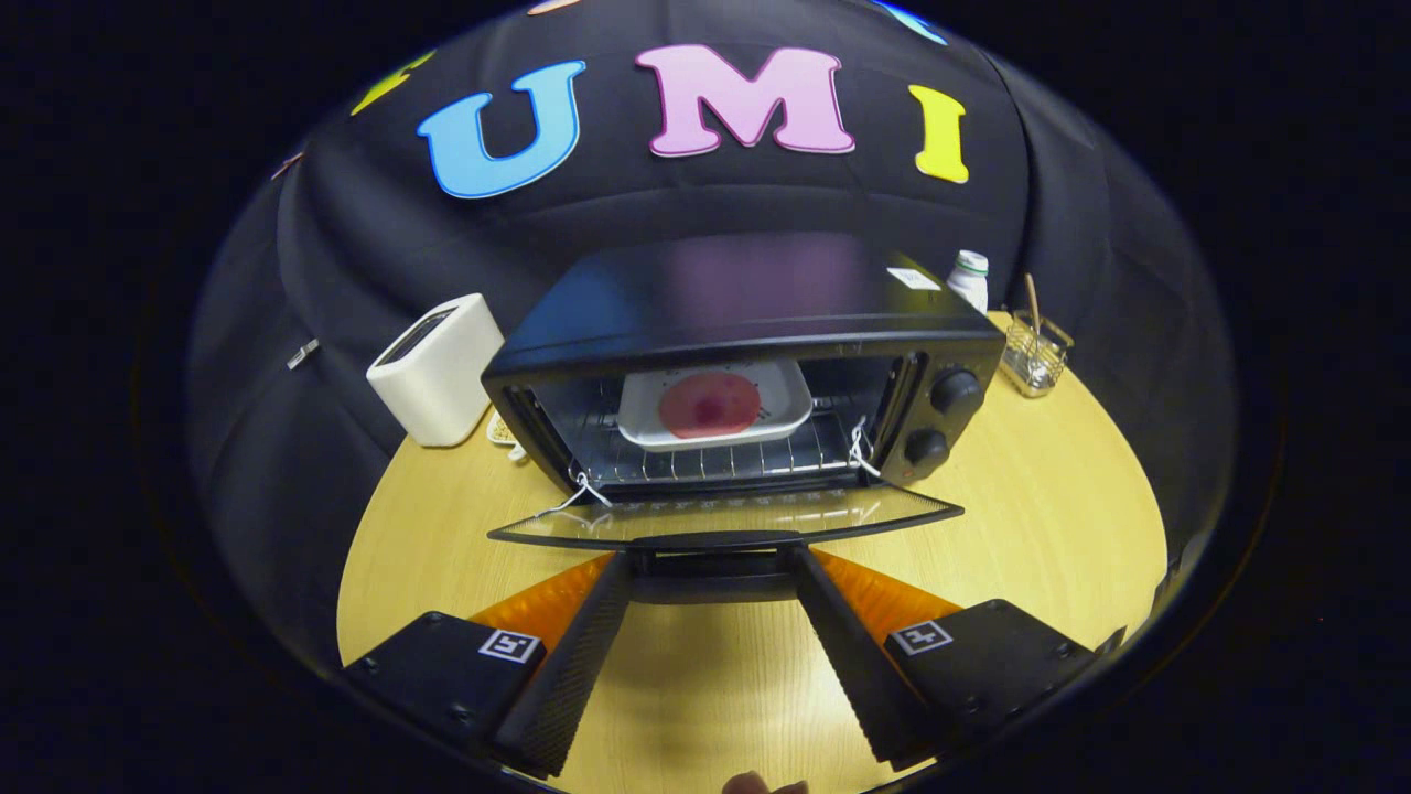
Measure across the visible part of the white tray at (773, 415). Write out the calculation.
Physical size ≈ 15.0 cm
Opposite edges: (616, 416), (811, 396)
Apparent size = √((811 - 616)² + (416 - 396)²) = 196 px
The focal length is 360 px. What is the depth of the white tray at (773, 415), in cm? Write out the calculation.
Depth = focal length × physical size / apparent size = 360 × 15.0 / 196 = 27.6 cm
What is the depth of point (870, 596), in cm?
9.7
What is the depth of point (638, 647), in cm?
21.1
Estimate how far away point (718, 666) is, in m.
0.195
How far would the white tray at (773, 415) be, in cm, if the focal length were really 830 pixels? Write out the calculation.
Depth = focal length × physical size / apparent size = 830 × 15.0 / 196 = 63.5 cm
